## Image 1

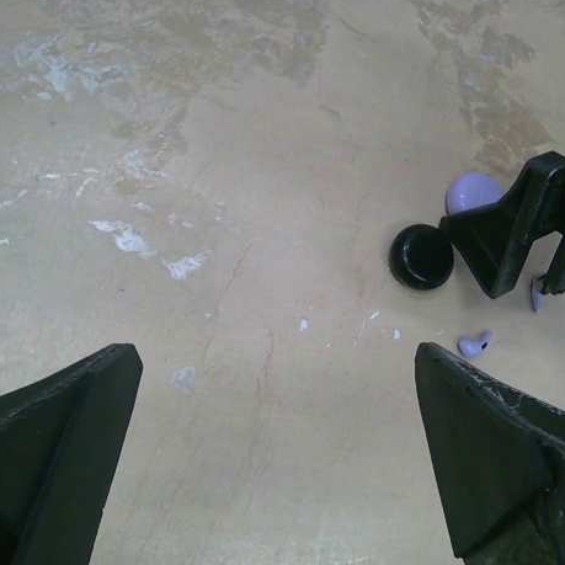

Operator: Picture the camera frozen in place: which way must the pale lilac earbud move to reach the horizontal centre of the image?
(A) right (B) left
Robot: B
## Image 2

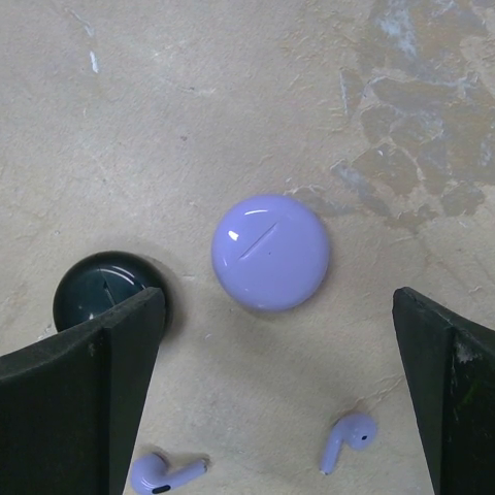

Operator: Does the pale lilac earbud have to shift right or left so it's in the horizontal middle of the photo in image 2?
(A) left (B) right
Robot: A
